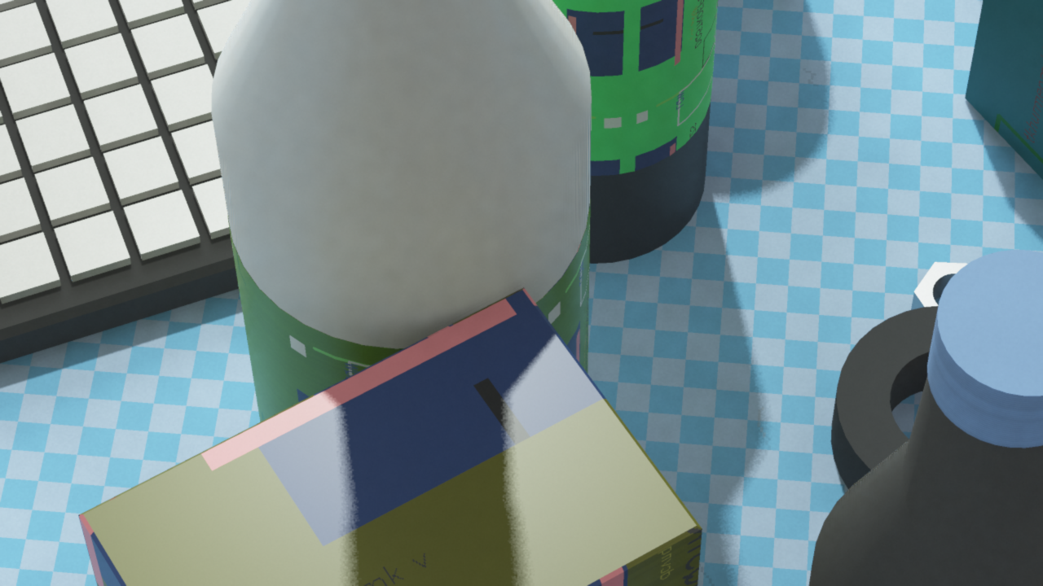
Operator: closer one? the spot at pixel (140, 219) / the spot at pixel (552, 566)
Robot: spot at pixel (552, 566)
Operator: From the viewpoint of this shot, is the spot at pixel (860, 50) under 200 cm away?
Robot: Yes.
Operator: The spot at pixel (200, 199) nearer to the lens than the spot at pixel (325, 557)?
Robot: No.
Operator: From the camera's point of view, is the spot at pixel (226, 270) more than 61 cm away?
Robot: Yes.
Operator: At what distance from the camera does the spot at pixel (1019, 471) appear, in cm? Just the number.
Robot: 52.5
